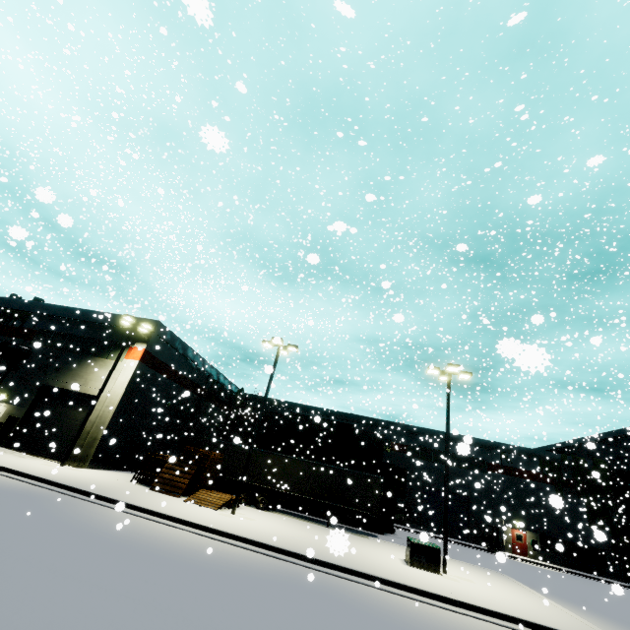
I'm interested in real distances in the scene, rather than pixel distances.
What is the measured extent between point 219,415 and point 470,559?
28.1 m

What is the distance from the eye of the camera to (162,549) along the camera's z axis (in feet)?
31.3

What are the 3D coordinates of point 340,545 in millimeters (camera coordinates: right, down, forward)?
(165, 1513, 2064)

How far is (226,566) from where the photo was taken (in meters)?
9.44

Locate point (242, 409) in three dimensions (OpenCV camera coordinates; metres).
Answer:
(-9.99, 12.98, 43.50)

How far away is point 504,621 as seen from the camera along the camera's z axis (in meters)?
10.3

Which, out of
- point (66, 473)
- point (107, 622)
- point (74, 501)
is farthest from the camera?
point (66, 473)

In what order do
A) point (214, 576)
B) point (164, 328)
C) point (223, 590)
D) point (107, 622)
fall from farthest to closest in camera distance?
point (164, 328) → point (214, 576) → point (223, 590) → point (107, 622)

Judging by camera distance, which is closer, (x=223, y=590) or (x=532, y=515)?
(x=223, y=590)

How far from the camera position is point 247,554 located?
36.6ft

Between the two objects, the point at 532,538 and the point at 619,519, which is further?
the point at 619,519

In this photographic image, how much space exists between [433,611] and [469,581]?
20.0 feet

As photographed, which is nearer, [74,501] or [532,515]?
[74,501]

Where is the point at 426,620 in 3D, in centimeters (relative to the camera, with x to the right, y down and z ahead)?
(317, 868, 895)

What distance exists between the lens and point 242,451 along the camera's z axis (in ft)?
86.0

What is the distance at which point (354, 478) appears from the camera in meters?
24.3

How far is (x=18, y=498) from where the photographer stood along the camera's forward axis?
1125cm

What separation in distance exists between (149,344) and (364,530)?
22.8 m

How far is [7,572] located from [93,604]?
6.64 ft

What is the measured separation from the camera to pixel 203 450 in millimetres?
20266

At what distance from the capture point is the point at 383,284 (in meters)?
5.62

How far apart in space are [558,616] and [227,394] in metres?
34.5

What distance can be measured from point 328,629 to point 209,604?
2.68 m
